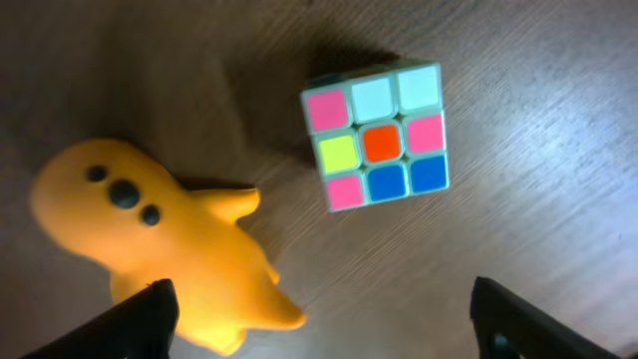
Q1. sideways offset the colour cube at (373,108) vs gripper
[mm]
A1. Right by 23 mm

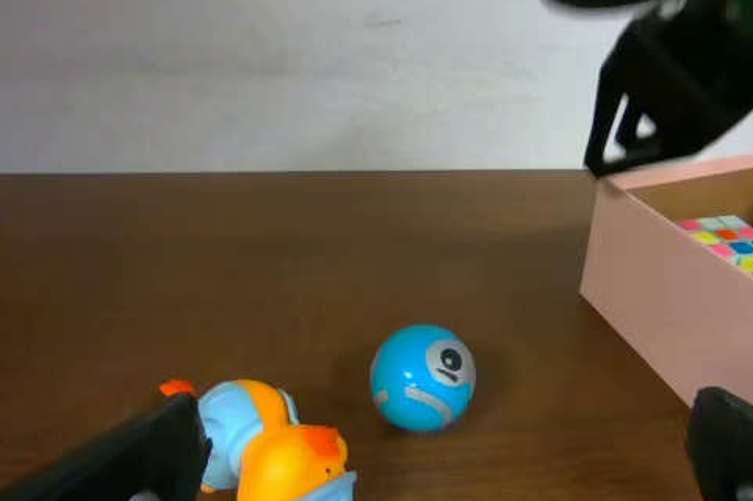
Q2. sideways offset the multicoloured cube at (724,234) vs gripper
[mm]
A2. Right by 203 mm

